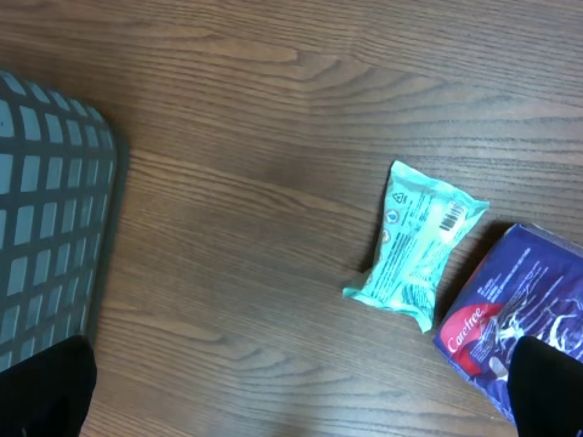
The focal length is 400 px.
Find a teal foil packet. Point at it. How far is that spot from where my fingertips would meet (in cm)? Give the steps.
Where the fingertips would meet: pixel (290, 359), depth: about 9.5 cm
Teal foil packet: pixel (414, 248), depth: about 32.7 cm
Forward = object depth - fingertip depth = 32.7 - 9.5 = 23.2 cm
Right of the fingertips: about 10.1 cm
Down from the fingertips: about -1.0 cm
Distance = sqrt(forward^2 + right^2 + down^2) = sqrt(23.2^2 + 10.1^2 + (-1.0)^2) = 25.3 cm
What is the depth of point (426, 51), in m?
0.34
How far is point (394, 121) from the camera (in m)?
0.35
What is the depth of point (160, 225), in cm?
40.0
